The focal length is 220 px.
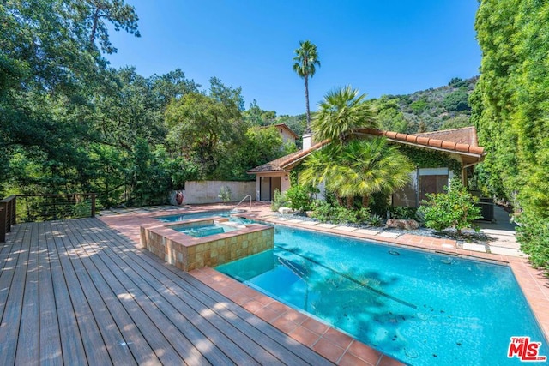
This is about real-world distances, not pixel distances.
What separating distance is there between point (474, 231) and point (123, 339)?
961cm

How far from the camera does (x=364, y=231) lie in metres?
7.61

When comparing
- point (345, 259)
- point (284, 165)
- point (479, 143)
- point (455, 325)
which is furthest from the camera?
point (479, 143)

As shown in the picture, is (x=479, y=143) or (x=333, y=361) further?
(x=479, y=143)

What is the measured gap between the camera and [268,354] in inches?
84.7

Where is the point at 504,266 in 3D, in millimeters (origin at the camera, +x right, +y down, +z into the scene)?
(5184, 1873, 4895)

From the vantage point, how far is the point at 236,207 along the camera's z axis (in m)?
14.5

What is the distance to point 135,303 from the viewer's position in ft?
10.0

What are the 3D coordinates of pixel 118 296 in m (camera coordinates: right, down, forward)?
(-2.32, 1.68, 3.23)

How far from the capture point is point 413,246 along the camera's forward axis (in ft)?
20.2

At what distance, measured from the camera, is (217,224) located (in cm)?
797

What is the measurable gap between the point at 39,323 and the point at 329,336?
339 centimetres

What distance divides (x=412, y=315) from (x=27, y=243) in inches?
358

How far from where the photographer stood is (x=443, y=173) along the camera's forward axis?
8523 millimetres

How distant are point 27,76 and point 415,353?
38.6 ft

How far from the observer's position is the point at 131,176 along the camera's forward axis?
13.7 m

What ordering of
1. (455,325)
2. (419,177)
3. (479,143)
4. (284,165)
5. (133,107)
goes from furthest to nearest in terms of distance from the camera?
(133,107), (479,143), (284,165), (419,177), (455,325)

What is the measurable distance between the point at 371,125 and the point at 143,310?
32.1 ft

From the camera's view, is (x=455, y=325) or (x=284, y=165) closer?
(x=455, y=325)

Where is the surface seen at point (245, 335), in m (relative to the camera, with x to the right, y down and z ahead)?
(-0.32, 1.70, 2.42)

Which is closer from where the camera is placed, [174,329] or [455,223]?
[174,329]

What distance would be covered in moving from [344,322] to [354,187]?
5.61 metres

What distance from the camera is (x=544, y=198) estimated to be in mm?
4602
